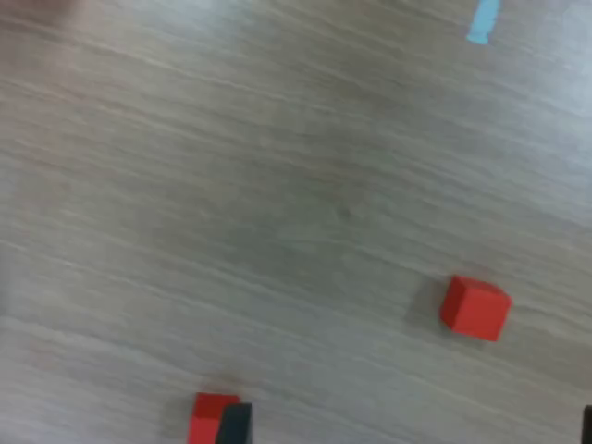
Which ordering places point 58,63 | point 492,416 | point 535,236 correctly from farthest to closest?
point 492,416 → point 535,236 → point 58,63

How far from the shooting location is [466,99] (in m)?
0.297

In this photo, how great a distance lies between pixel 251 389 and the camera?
0.329 metres

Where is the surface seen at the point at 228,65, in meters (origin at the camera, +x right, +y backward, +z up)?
(-0.034, -0.290, 0.081)

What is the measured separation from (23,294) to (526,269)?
0.278 m

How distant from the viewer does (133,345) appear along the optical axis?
0.321 meters

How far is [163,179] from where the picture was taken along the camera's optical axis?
0.989ft

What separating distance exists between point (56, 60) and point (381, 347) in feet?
0.760

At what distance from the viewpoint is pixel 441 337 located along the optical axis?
0.326 metres

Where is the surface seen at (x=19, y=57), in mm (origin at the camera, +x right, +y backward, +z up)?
(-138, -286, 83)

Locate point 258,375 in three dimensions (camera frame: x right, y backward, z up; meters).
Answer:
(-0.021, -0.327, -0.087)

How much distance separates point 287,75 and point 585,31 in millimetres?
154

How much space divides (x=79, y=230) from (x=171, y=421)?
0.402ft

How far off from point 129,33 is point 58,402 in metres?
0.209

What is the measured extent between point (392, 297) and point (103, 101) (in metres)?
0.188

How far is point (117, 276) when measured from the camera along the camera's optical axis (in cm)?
31.2

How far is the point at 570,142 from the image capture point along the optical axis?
30.4 centimetres

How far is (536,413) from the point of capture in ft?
1.108

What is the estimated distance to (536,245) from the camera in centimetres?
31.5

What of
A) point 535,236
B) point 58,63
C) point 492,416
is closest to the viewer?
point 58,63

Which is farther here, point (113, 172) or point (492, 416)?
point (492, 416)

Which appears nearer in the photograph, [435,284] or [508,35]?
[508,35]
